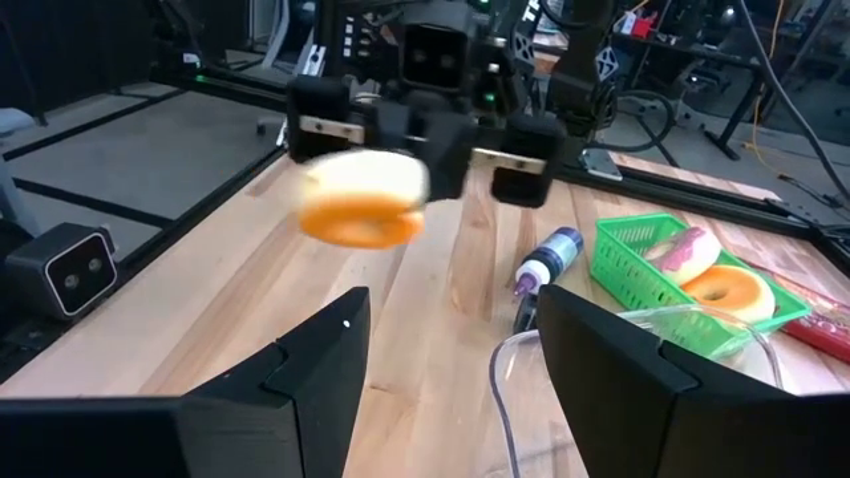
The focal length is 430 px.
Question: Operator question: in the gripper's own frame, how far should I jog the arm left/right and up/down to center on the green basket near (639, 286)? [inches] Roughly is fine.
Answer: right 7 inches and down 5 inches

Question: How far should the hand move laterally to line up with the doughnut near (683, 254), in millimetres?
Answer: right 209 millimetres

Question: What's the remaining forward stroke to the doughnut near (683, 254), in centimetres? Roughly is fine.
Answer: about 24 centimetres

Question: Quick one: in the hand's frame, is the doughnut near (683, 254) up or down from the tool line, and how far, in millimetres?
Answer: down 88 millimetres

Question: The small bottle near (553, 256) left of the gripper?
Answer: no

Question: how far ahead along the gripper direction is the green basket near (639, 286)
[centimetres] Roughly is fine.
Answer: about 24 centimetres

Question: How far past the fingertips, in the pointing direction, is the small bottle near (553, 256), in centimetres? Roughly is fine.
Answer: about 27 centimetres

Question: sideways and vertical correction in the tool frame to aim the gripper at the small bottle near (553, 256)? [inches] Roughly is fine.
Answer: right 4 inches and down 4 inches

